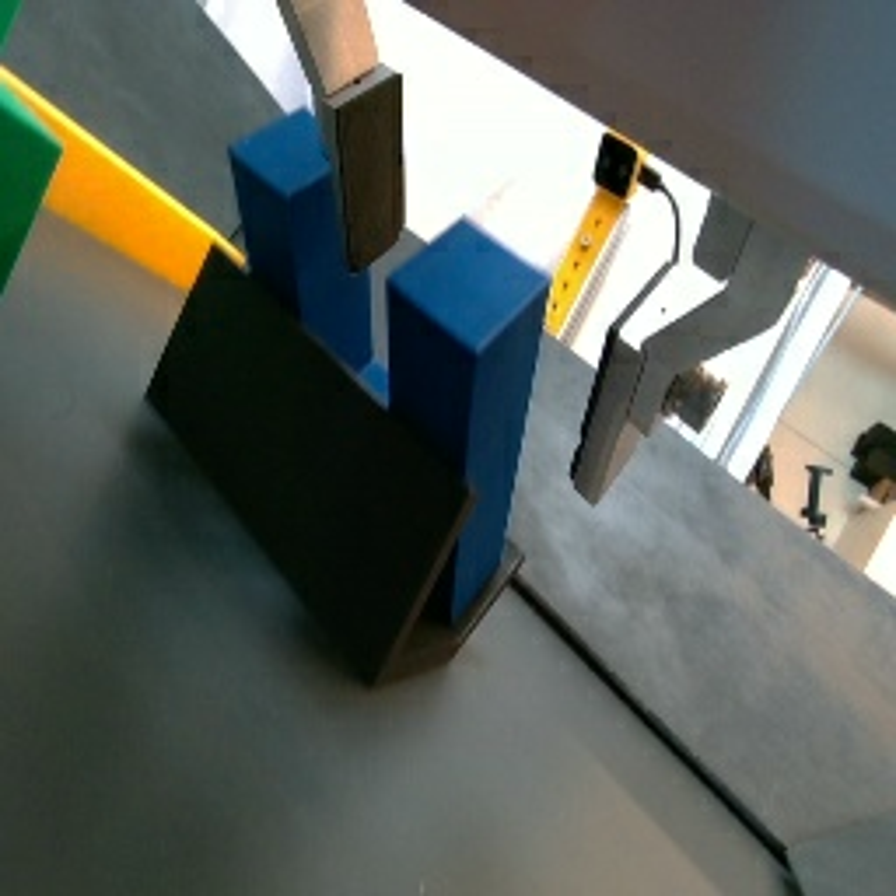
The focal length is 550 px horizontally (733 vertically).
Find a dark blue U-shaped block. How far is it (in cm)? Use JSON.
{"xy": [463, 316], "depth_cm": 13.1}
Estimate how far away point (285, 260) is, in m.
0.168
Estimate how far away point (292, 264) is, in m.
0.167
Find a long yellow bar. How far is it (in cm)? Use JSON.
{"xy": [96, 187], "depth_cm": 32.1}
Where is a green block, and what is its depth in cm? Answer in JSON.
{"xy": [29, 155], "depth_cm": 14.9}
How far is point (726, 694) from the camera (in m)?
0.340
